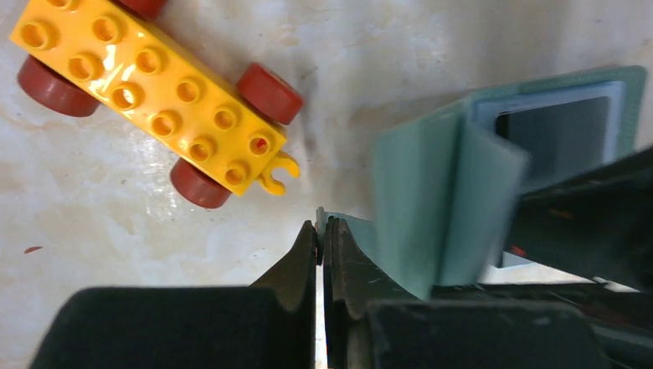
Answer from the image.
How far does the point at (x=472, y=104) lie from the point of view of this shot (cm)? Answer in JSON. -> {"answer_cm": 16.8}
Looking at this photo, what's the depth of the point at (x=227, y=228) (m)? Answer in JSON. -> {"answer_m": 0.185}
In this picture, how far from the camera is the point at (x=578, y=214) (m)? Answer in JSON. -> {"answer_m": 0.136}
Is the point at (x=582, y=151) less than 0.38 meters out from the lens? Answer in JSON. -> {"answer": true}
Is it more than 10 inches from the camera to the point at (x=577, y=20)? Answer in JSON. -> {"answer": false}
